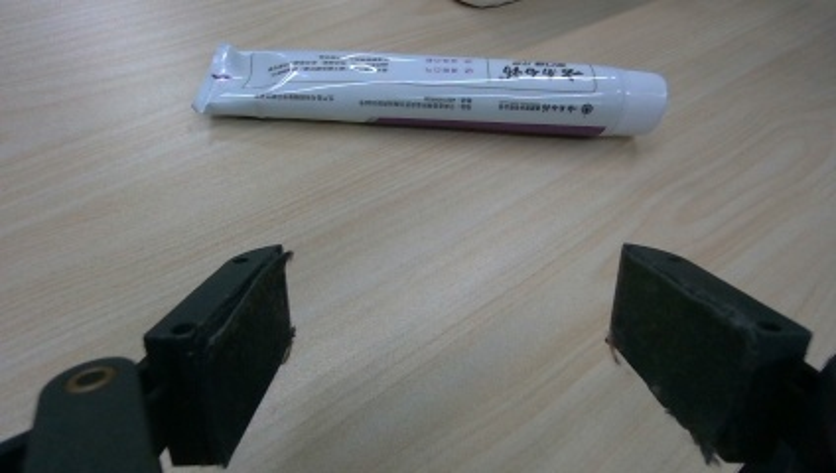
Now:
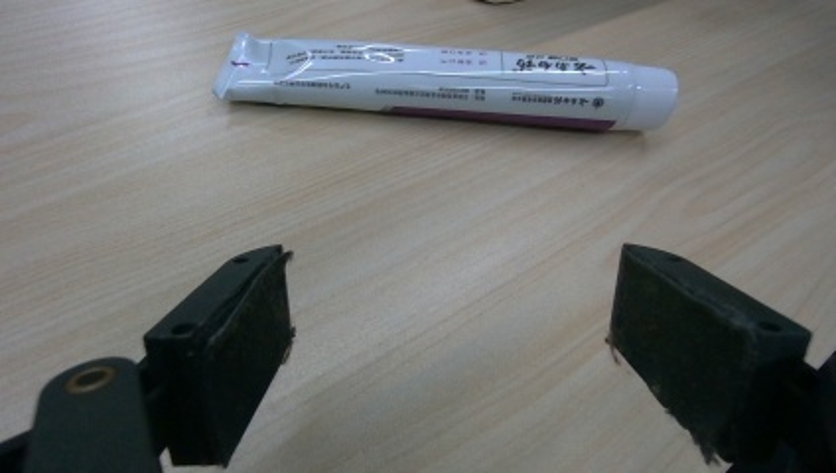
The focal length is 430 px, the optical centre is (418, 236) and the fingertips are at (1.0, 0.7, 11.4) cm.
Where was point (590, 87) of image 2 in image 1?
[578, 93]
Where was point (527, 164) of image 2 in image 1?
[517, 173]
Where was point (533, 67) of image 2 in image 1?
[520, 75]
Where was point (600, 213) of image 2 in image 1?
[591, 222]
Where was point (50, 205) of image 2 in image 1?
[23, 230]
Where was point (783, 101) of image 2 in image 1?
[774, 101]
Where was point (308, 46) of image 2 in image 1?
[290, 57]
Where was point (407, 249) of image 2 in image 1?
[394, 265]
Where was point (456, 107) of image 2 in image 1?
[442, 116]
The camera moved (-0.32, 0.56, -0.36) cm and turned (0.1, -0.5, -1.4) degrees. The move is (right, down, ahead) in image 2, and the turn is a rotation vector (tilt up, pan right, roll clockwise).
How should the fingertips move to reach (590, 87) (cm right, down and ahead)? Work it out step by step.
Match in image 1: (578, 93)
Lens distortion: small
Corrected for the turn = (578, 93) rotated by (-0.1, 0.5, 1.4) degrees = (586, 97)
Disparity in y = 97 - 87 = 10 px
Pixels from centre = 97 - 236 = -139 px
Depth = (focal length * move down - pixels from centre * move ahead) / disparity = (430 * 0.56 - (-139) * (-0.36)) / 10 = (240.8 - 50.04) / 10 = 190.76 / 10 = 19.1 cm
Right of the camera = (x - centre x) * depth / focal length = (590 - 418) * 19.1 / 430 = 7.6 cm
Down from the camera = (y - centre y) * depth / focal length = (87 - 236) * 19.1 / 430 = -6.6 cm
From the fingertips = (right, down, depth) - fingertips = (7.6, -6.6, 19.1) - (1.0, 0.7, 11.4) = (6.6, -7.3, 7.7) cm
Between the fingers? no
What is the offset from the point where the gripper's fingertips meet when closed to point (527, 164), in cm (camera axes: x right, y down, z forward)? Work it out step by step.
Match in image 1: (517, 173)
Lens distortion: small
Corrected for the turn = (517, 173) rotated by (-0.1, 0.5, 1.4) degrees = (522, 176)
Disparity in y = 176 - 164 = 12 px
Pixels from centre = 176 - 236 = -60 px
Depth = (focal length * move down - pixels from centre * move ahead) / disparity = (430 * 0.56 - (-60) * (-0.36)) / 12 = (240.8 - 21.6) / 12 = 219.2 / 12 = 18.3 cm
Right of the camera = (x - centre x) * depth / focal length = (527 - 418) * 18.3 / 430 = 4.6 cm
Down from the camera = (y - centre y) * depth / focal length = (164 - 236) * 18.3 / 430 = -3.1 cm
From the fingertips = (right, down, depth) - fingertips = (4.6, -3.1, 18.3) - (1.0, 0.7, 11.4) = (3.6, -3.8, 6.9) cm
Between the fingers? no
